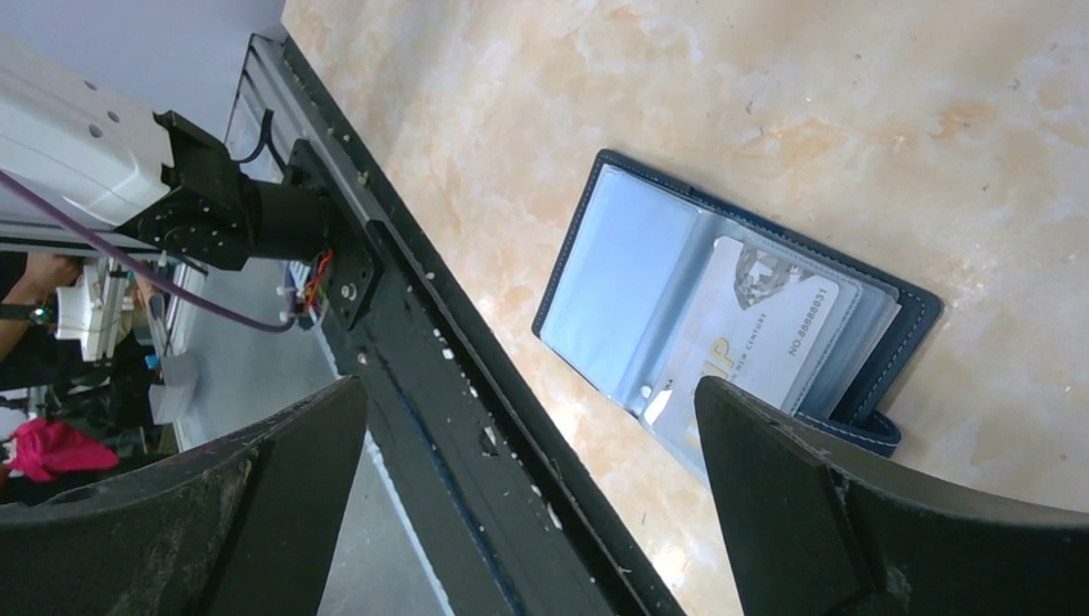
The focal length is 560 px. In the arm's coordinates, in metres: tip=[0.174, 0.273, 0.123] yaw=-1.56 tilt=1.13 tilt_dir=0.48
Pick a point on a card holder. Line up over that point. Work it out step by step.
Card holder: pixel (647, 223)
Spot straight below the gripper: (721, 375)
Gap right in the picture: about -0.028 m
Gap up in the picture: about 0.066 m
Picture right, in the arm's axes = (cos(yaw), sin(yaw)) = (cos(-1.56), sin(-1.56)) = (0.011, -1.000)
Picture up, in the arm's axes = (-sin(yaw), cos(yaw)) = (1.000, 0.011)
Move = gap right * picture right + gap up * picture up = -0.028 * (0.011, -1.000) + 0.066 * (1.000, 0.011) = (0.066, 0.029) m
Goal = tip + move = (0.174, 0.273) + (0.066, 0.029) = (0.240, 0.302) m
Distance to move = sqrt(0.066^2 + 0.029^2) = 0.072 m
Lined up before the move (within 0.02 m)? 0.072 >= 0.02, so no
